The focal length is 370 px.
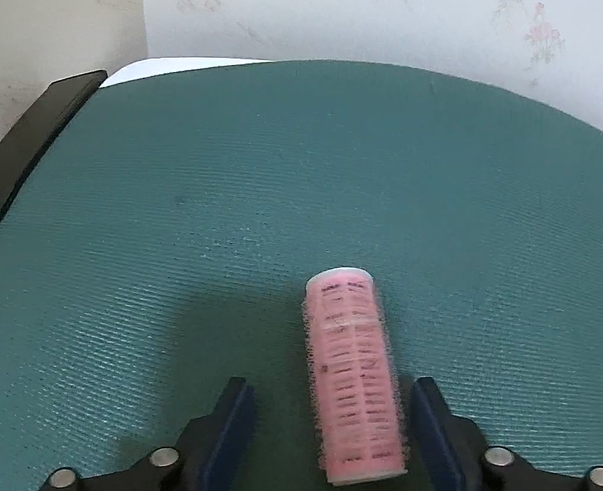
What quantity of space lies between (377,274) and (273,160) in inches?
3.14

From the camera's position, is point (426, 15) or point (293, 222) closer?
point (293, 222)

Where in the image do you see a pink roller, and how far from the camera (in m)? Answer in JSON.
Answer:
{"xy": [355, 377], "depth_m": 0.105}

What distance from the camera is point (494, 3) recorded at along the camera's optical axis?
33.3cm

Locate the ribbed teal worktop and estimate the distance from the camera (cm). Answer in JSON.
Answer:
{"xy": [452, 204], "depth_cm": 16.9}

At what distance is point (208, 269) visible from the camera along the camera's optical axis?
0.150 metres

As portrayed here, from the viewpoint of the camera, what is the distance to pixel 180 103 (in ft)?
0.711

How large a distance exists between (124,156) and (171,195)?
0.053 m

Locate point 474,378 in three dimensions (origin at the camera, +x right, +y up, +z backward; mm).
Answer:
(66, -50, -123)

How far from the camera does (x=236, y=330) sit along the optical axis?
135 millimetres

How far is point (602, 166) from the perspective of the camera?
0.187 metres

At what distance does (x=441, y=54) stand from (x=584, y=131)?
0.260m

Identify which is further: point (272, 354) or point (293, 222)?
point (293, 222)

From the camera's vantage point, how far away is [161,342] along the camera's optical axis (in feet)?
0.433

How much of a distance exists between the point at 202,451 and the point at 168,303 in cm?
7.5

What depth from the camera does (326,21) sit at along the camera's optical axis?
39.7cm

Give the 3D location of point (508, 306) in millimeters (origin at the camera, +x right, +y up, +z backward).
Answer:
(89, -25, -140)

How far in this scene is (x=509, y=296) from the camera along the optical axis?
143 millimetres

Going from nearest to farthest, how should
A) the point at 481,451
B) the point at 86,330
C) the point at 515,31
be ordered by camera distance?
the point at 481,451
the point at 86,330
the point at 515,31
